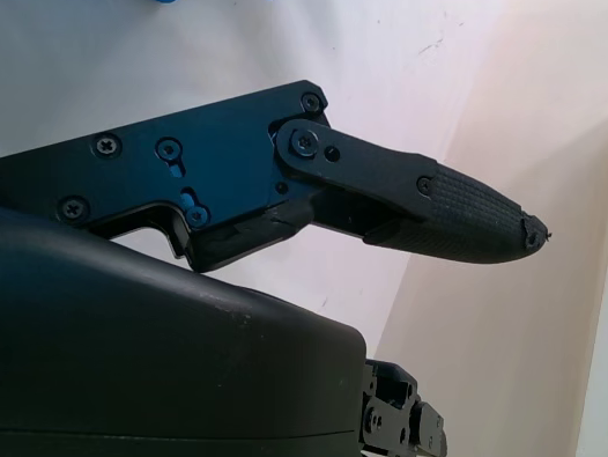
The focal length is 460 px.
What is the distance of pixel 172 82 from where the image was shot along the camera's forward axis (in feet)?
0.854

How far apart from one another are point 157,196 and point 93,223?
0.42 inches

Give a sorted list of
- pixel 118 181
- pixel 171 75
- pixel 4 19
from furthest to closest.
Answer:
1. pixel 171 75
2. pixel 4 19
3. pixel 118 181

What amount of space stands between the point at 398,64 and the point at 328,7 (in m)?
0.158

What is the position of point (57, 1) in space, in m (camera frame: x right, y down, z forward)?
(-0.107, -0.099, 0.201)

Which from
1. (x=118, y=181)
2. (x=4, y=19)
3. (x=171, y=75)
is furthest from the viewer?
(x=171, y=75)

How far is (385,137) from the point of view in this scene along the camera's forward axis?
52.0cm

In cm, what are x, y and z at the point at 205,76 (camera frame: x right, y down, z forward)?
(-6.0, -9.3, 27.9)

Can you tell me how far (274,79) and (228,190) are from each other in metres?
0.276

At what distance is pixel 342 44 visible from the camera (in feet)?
1.328

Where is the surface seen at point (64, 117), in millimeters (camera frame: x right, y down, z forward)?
(-110, -51, 214)

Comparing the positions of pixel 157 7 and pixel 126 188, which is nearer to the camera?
pixel 126 188

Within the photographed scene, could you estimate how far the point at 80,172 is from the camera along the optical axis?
0.074 m

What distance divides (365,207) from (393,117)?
1.520ft

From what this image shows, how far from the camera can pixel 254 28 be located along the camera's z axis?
0.307 m

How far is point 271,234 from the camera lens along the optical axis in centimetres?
8.4

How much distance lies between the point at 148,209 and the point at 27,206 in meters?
0.017

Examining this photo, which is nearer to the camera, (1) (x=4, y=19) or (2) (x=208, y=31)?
(1) (x=4, y=19)

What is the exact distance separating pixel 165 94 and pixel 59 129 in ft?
0.208

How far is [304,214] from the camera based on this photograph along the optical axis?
8.6 centimetres

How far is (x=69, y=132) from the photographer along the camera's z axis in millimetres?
218

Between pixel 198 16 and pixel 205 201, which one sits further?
pixel 198 16

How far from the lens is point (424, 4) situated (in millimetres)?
533
